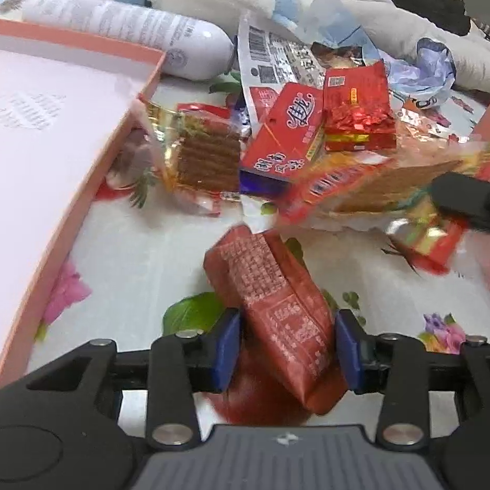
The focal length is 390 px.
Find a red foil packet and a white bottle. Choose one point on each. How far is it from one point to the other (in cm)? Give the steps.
Red foil packet: at (357, 107), depth: about 29.8 cm
White bottle: at (132, 30), depth: about 29.8 cm
Gap across the image: about 21.1 cm
Depth gap = 29.8 - 29.8 = 0.0 cm
Distance = sqrt(gap across the image^2 + depth gap^2) = sqrt(21.1^2 + 0.0^2) = 21.1 cm
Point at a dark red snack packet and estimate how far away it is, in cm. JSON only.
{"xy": [274, 295], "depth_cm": 15.0}
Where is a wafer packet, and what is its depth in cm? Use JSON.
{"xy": [206, 150], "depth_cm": 25.0}
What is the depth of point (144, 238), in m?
0.216
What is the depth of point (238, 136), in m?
0.273
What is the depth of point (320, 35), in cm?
45.5
